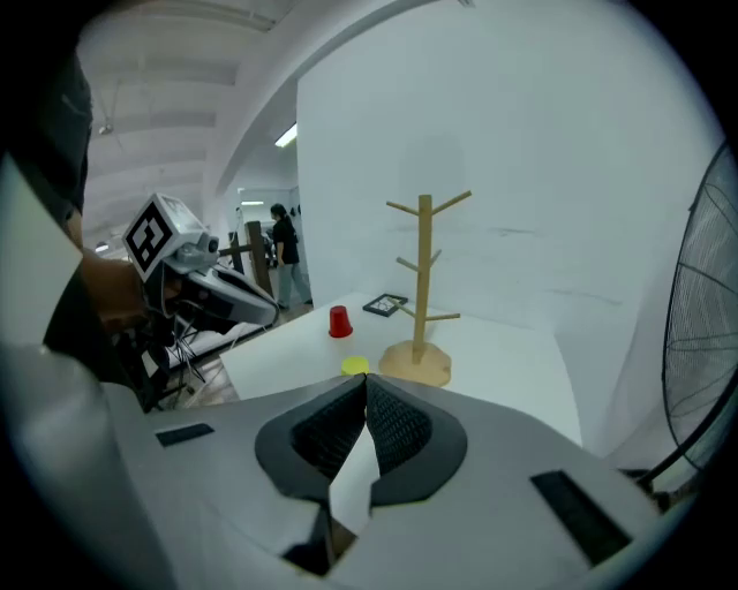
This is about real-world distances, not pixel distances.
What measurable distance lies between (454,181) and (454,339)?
47.3cm

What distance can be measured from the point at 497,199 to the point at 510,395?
49.5 centimetres

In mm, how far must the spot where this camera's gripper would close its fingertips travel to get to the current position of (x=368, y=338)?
382

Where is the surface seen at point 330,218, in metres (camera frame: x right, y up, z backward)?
(-0.192, 0.366, -0.816)

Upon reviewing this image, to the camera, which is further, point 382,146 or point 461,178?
point 382,146

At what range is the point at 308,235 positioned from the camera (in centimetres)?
96.5

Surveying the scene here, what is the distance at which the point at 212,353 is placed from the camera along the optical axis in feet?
4.881

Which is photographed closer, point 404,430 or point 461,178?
point 404,430

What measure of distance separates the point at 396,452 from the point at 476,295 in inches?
22.14

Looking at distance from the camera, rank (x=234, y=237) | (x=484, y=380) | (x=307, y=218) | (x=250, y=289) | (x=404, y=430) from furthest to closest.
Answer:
(x=234, y=237) → (x=307, y=218) → (x=484, y=380) → (x=250, y=289) → (x=404, y=430)

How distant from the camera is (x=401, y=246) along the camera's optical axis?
0.635 m

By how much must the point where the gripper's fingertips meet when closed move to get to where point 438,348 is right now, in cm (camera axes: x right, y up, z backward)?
(17.8, -8.7, -29.2)

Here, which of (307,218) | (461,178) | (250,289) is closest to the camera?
(250,289)

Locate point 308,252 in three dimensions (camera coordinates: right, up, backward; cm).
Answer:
(-36.9, 23.7, -101.2)

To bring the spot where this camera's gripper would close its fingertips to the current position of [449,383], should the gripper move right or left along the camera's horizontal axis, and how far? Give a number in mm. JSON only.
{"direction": "right", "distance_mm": 169}

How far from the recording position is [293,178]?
367.5 centimetres

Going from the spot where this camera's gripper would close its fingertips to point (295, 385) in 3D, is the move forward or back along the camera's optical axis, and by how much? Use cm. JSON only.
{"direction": "forward", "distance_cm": 22.1}

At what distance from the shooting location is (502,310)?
0.472 m

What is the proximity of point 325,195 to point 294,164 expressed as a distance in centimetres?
396.0

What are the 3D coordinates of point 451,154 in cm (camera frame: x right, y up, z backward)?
(25.4, 42.3, -42.4)

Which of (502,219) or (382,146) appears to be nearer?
(502,219)

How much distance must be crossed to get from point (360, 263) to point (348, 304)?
0.205m

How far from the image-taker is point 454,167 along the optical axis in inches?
17.08

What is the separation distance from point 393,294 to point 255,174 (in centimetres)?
454.3

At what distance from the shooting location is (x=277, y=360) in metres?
0.401

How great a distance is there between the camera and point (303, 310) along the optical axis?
256.3 cm

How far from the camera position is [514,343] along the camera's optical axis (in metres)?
0.382
